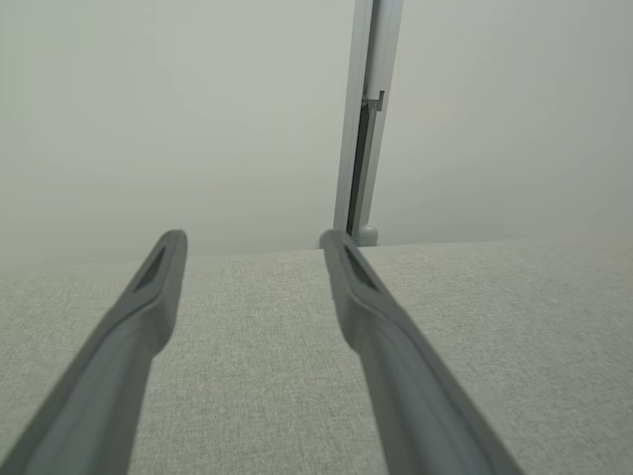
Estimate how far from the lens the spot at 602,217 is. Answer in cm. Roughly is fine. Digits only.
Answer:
89
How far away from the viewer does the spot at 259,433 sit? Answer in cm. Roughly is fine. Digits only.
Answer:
20
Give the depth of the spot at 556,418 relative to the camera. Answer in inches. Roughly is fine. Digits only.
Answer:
9
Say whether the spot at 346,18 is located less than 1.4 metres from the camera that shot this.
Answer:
yes
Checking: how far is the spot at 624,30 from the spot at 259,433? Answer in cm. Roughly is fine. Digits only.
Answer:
92
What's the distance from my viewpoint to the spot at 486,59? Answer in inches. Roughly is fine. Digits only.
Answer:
26
